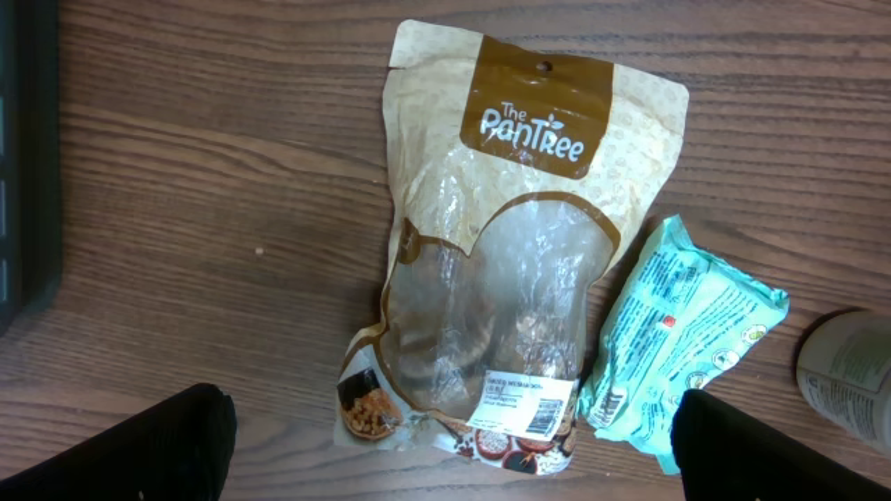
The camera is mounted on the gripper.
**Is pulling the bottle at [842, 370] to the right in the photo a way to move it away from the white printed label at [521, 408]?**
Yes.

**In the image, which direction should the white printed label at [521, 408] be nudged to increase its distance from the bottle at [842, 370], right or left?**
Left.

**Were the photo reflected across its horizontal midline, where would the teal packet at [694, 312] end up, right or left?**
Right.

